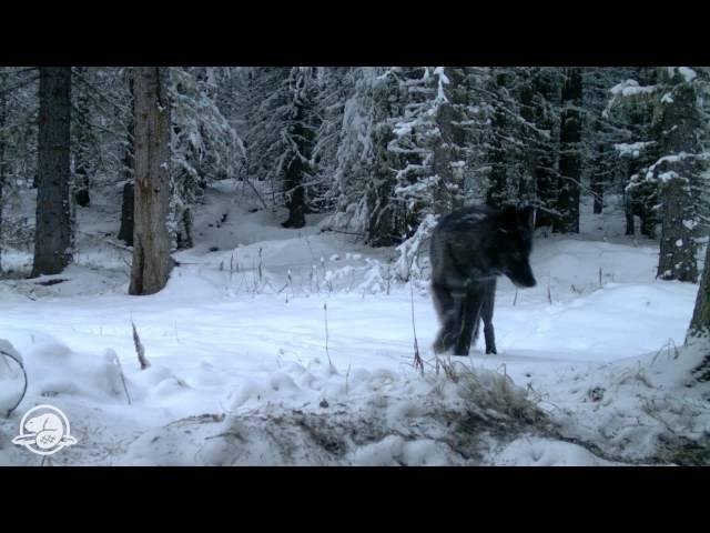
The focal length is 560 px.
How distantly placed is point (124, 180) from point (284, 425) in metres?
15.4

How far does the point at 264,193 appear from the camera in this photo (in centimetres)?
2338

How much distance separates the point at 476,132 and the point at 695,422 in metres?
9.22

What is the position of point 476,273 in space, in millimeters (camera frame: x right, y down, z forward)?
(1123, 67, 5219)

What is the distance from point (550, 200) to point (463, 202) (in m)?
5.36

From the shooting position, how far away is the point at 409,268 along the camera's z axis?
1048cm

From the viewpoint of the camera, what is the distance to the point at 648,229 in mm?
16500

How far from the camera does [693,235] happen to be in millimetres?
9367

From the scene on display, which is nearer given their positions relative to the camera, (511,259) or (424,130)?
(511,259)

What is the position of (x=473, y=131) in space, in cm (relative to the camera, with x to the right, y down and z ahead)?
(229, -262, 1096)

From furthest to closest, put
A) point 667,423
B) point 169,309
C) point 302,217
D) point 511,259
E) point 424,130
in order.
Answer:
point 302,217, point 424,130, point 169,309, point 511,259, point 667,423

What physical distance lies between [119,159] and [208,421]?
625 inches

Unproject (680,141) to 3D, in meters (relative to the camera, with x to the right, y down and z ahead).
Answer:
(5.20, -1.99, 9.01)

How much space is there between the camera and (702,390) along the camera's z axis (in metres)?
3.38

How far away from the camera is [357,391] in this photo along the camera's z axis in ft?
10.7

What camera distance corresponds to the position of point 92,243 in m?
16.2

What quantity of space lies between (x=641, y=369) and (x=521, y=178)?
11.8 m

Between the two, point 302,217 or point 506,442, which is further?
point 302,217

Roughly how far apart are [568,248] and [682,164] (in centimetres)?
394

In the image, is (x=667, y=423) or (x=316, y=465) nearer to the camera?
(x=316, y=465)

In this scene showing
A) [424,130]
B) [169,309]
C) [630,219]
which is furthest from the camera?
[630,219]

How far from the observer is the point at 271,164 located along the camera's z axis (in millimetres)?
21734

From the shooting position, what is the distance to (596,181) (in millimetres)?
18359
